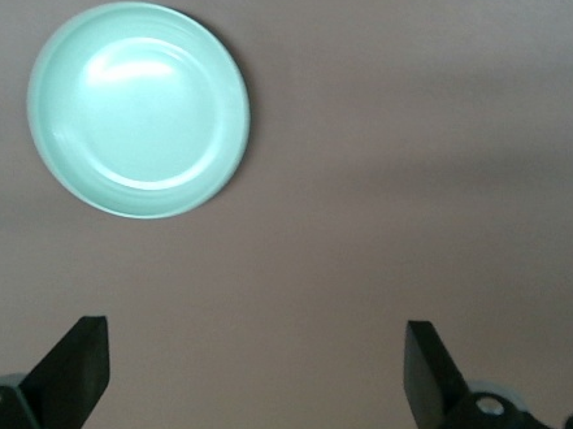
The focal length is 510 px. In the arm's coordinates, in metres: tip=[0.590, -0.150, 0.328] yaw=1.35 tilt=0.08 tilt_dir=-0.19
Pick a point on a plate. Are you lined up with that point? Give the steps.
Plate: pixel (139, 98)
Spot straight below the gripper: (278, 160)
Gap right in the image ≈ -0.131 m
Gap up in the image ≈ 0.065 m
Image right, in the arm's axes = (cos(yaw), sin(yaw)) = (cos(1.35), sin(1.35)) = (0.219, 0.976)
Image up, in the arm's axes = (-sin(yaw), cos(yaw)) = (-0.976, 0.219)
Move = gap right × image right + gap up × image up = -0.131 × (0.219, 0.976) + 0.065 × (-0.976, 0.219) = (-0.092, -0.114) m
New position = tip + move = (0.590, -0.150) + (-0.092, -0.114) = (0.498, -0.264) m
Length of the move = √((-0.092)² + (-0.114)²) = 0.146 m
Lined up (within 0.02 m)? 0.146 ≥ 0.02, so no
